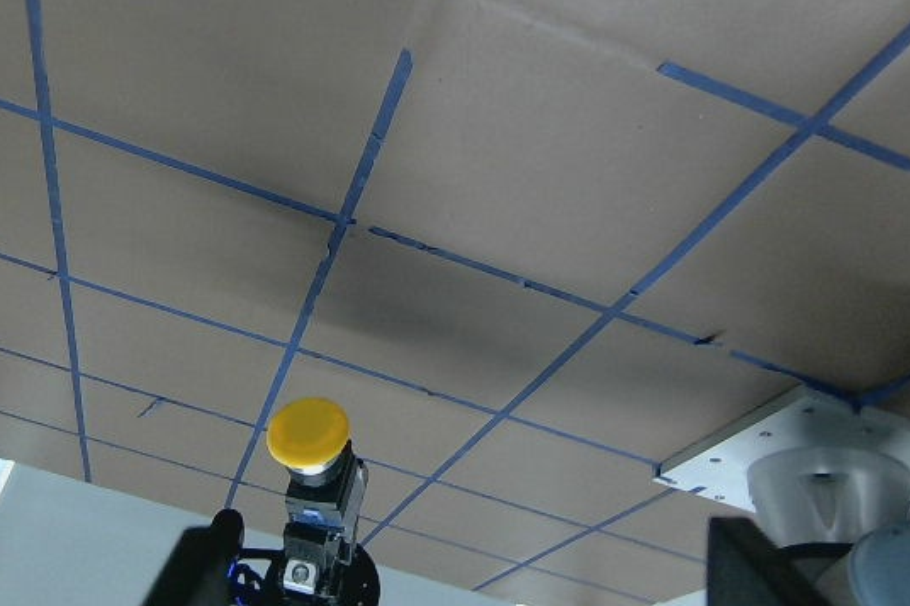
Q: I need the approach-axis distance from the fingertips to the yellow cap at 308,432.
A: 39.0cm
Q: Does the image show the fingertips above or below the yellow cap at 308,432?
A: below
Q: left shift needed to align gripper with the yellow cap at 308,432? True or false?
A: true
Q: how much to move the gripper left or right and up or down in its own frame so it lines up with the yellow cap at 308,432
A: 8.4cm left, then 10.8cm down
